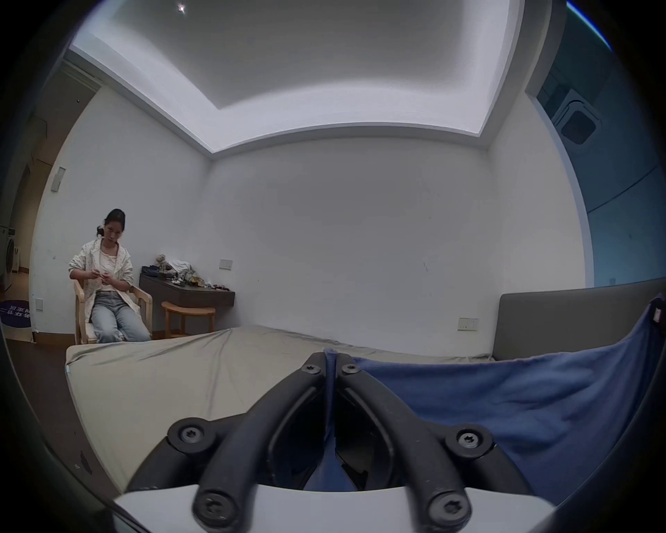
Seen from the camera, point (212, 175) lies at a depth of 2088 millimetres.
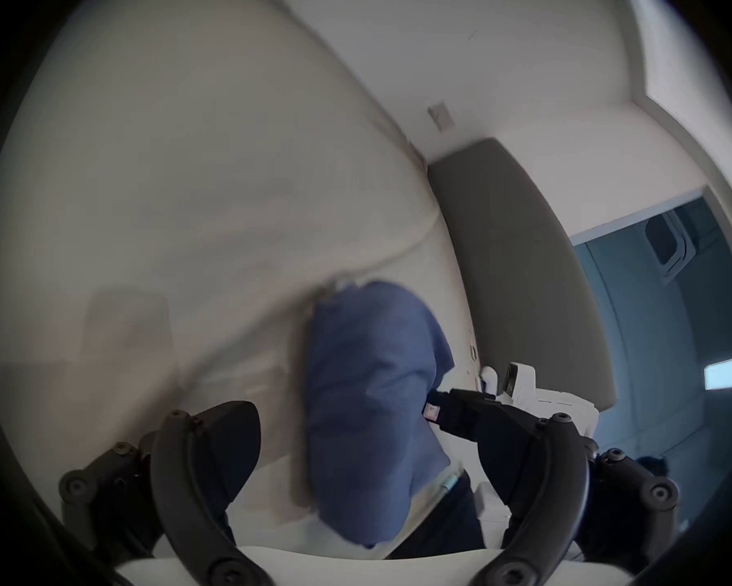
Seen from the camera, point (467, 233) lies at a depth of 960 millimetres.
